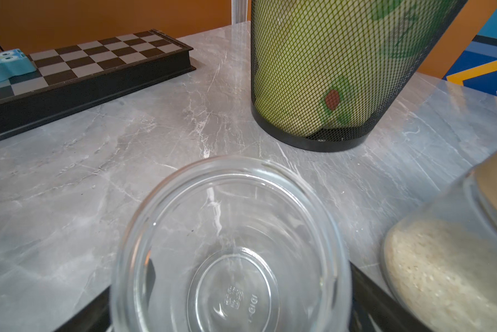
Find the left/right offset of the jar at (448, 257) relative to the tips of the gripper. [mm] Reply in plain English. The lateral move that lines the hand up with the jar at (448, 257) is 117mm right.
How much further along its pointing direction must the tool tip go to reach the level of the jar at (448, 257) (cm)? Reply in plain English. The approach-axis offset between the TCP and the jar at (448, 257) is 1.1cm.
